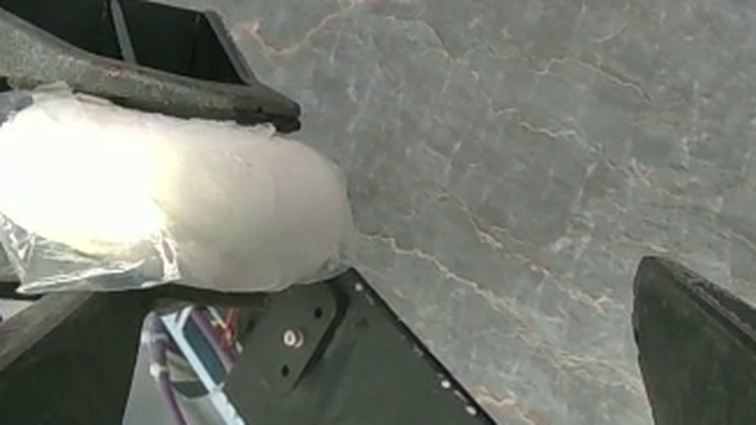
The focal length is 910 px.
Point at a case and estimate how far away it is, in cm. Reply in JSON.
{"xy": [160, 197], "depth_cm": 12.7}
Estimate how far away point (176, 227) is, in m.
0.127
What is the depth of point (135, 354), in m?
0.146
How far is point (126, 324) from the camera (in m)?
0.140
